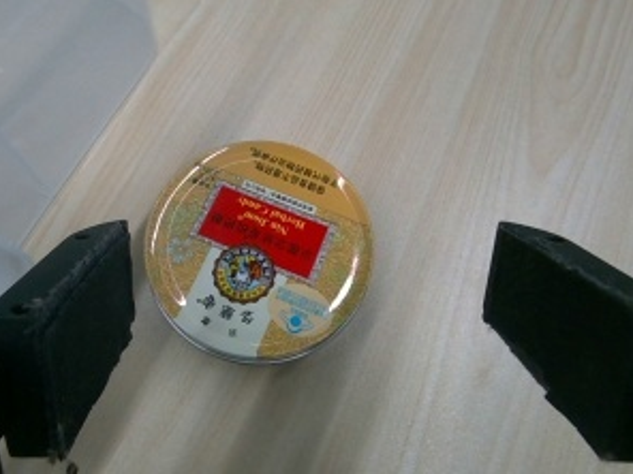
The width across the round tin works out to 68 mm.
